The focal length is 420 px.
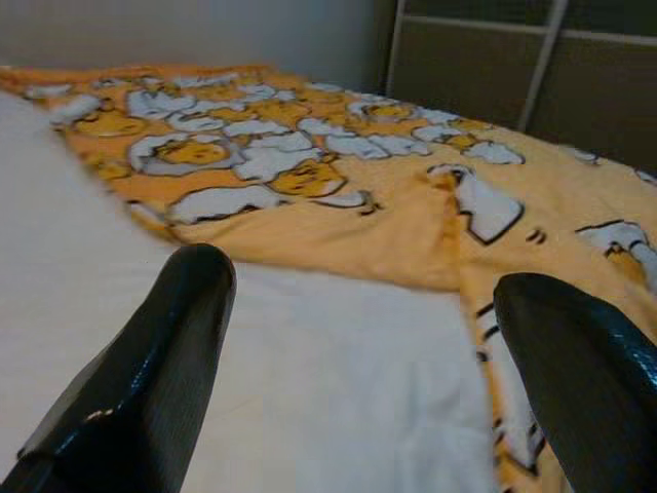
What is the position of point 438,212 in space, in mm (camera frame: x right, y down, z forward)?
(124, -39, 483)

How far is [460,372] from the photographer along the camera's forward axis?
349 mm

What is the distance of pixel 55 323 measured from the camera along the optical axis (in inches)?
13.71

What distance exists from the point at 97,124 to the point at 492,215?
0.689m

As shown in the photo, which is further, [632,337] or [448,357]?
[448,357]

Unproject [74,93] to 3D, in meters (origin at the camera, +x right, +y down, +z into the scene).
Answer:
(-0.563, -0.333, 0.909)

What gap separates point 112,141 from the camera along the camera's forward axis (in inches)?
27.10

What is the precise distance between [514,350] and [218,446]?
0.771 ft

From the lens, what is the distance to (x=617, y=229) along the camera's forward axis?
1.973 feet

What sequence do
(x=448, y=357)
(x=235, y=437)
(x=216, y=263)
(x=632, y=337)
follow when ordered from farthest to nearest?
(x=448, y=357) > (x=235, y=437) > (x=216, y=263) > (x=632, y=337)

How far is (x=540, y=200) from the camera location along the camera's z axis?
633mm

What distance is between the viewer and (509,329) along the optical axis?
97mm

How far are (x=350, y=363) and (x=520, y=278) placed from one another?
0.263 m

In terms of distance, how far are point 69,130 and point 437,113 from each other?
2.552ft

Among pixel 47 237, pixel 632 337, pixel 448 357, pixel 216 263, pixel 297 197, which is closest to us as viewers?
pixel 632 337

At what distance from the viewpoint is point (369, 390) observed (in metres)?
0.321

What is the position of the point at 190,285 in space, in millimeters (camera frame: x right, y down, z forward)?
(-28, 8, 81)

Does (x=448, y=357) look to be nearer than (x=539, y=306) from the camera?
No

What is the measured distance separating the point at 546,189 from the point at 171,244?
22.69 inches

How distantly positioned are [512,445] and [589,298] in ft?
0.932

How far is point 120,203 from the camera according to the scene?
0.525 meters

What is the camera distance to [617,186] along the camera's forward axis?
74.7cm

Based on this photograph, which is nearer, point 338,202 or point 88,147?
point 338,202
